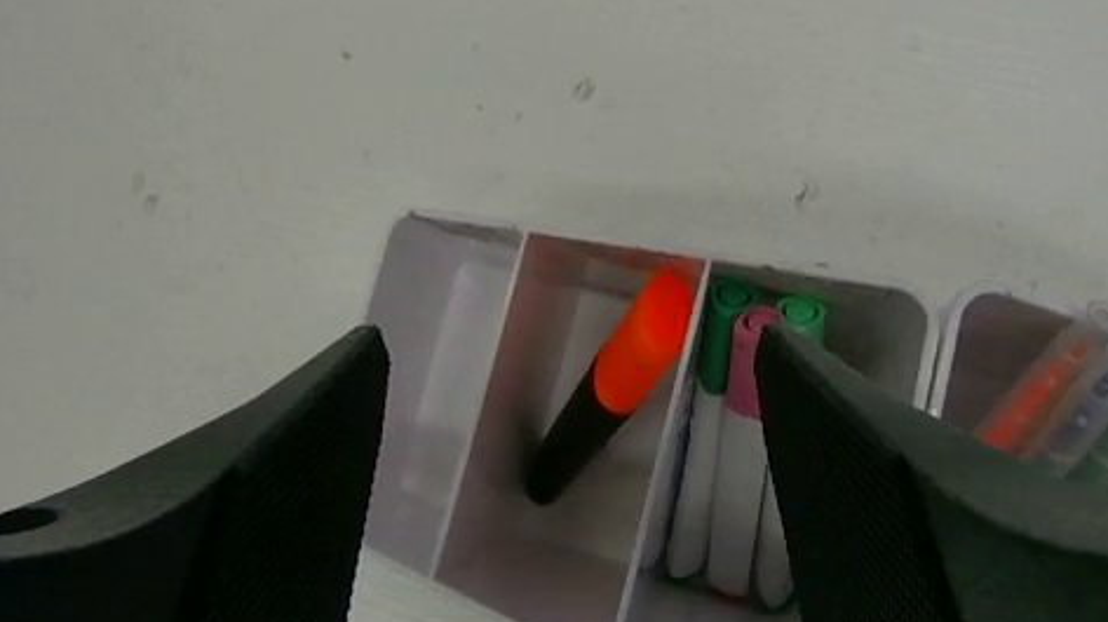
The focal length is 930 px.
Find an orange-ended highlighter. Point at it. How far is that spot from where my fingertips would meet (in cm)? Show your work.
Where the fingertips would meet: pixel (570, 327), depth ≈ 14.9 cm
Orange-ended highlighter: pixel (646, 343), depth ≈ 24.2 cm
Ahead = object depth - fingertip depth = 24.2 - 14.9 = 9.3 cm
Right of the fingertips ≈ 1.9 cm
Down from the fingertips ≈ 1.5 cm
Distance = √(ahead² + right² + down²) = √(9.3² + 1.9² + 1.5²) = 9.6 cm
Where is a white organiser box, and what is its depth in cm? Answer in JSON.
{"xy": [517, 282], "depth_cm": 24.2}
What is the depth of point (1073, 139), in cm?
31.5
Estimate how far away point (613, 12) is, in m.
0.353
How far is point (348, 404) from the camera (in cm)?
12.5
